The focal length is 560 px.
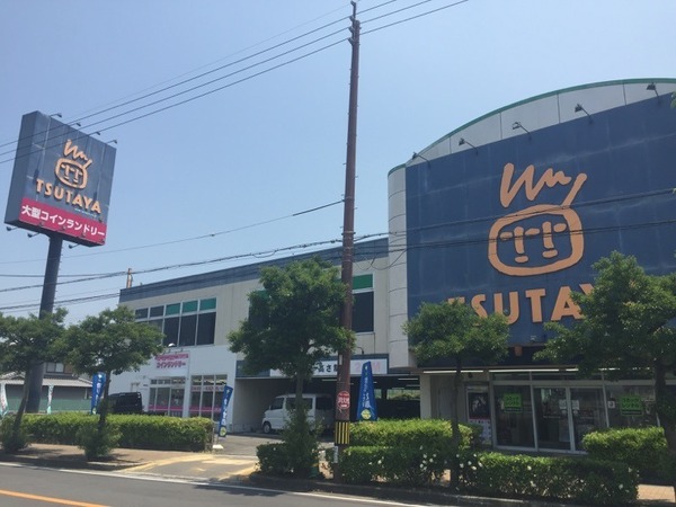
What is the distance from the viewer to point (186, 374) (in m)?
32.9

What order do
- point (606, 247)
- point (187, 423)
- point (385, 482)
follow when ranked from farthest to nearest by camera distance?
point (187, 423), point (606, 247), point (385, 482)

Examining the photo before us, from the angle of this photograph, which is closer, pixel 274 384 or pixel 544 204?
pixel 544 204

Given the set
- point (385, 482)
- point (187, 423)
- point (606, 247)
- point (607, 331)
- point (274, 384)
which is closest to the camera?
point (607, 331)

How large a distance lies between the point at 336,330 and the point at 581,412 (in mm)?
10030

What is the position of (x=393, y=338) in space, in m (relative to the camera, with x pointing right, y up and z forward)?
(2.10, -3.20, 21.19)

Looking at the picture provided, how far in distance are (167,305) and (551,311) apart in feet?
81.8

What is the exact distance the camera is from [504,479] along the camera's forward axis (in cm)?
1115

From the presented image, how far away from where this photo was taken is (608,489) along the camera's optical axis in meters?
10.1

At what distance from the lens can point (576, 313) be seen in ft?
55.9

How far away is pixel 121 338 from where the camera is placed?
19.0 metres

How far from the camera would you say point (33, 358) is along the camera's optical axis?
20688 millimetres

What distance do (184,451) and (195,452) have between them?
482 millimetres

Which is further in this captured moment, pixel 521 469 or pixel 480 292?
pixel 480 292

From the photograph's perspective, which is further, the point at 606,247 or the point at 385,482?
the point at 606,247

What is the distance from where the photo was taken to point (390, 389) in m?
38.3

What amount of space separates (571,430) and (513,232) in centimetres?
694

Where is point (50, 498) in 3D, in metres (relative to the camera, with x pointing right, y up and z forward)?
(-5.55, -4.72, 10.86)

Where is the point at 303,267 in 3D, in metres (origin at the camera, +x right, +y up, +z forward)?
(-0.96, -0.39, 15.70)

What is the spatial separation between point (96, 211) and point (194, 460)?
19105 mm

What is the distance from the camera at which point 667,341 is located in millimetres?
9703

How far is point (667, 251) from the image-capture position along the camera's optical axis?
1614 centimetres

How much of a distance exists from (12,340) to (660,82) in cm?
2363
